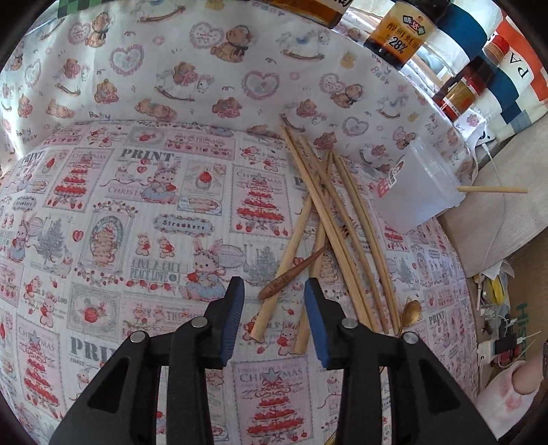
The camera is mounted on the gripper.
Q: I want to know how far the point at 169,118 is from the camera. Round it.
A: The range from the camera to the point at 169,118 is 7in.
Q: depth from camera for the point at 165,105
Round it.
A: Seen from the camera, the point at 165,105 lies at a depth of 7in.
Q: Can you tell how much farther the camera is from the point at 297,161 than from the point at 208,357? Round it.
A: With the point at 208,357 set to zero depth, the point at 297,161 sits at 6in.
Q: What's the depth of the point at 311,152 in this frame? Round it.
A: The scene depth at the point at 311,152 is 9in.
